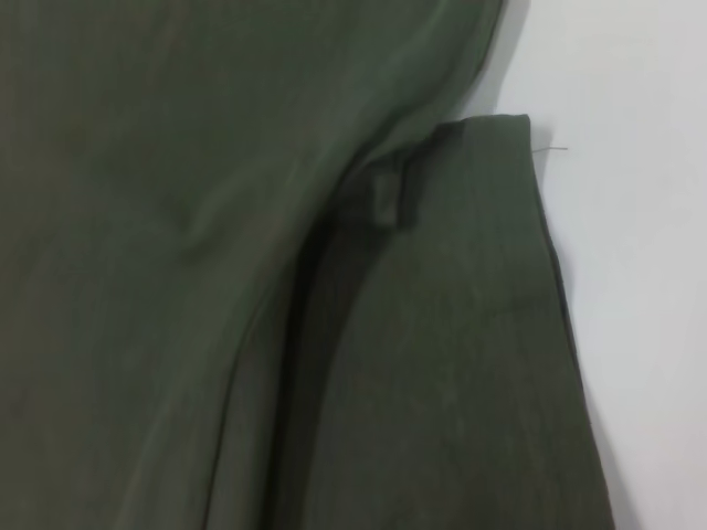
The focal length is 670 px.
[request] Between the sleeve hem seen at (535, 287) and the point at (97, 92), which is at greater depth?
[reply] The point at (97, 92).
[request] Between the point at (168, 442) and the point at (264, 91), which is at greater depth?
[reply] The point at (264, 91).
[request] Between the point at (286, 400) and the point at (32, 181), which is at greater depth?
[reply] The point at (32, 181).
